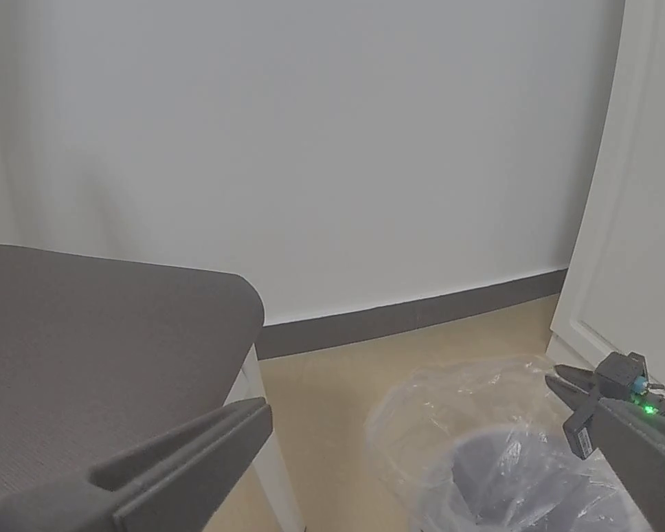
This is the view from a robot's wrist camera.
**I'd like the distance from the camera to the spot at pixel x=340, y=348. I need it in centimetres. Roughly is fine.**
85 centimetres

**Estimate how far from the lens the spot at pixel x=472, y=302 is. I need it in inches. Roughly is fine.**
35 inches

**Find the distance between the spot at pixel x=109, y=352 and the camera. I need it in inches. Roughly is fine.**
8 inches

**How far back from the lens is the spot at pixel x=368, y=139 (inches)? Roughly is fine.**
25 inches

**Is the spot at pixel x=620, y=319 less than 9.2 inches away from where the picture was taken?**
Nope

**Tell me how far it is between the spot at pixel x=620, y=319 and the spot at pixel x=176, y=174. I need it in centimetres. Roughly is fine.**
84 centimetres

